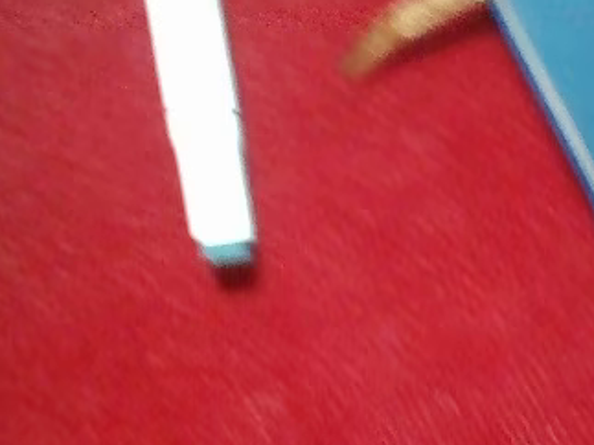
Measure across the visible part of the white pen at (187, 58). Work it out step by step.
Physical size ≈ 1.9 cm
Opposite edges: (155, 65), (229, 51)
Size in pixels = √((229 - 155)² + (65 - 51)²) = 75 px
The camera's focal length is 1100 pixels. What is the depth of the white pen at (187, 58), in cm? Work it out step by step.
Distance from the camera = focal length · physical size / size in pixels = 1100 · 1.9 / 75 = 27.9 cm
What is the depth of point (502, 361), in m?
0.28
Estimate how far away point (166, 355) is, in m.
0.28
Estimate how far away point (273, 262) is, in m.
0.28
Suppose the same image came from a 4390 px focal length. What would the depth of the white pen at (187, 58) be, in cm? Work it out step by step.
Distance from the camera = focal length · physical size / size in pixels = 4390 · 1.9 / 75 = 111.2 cm
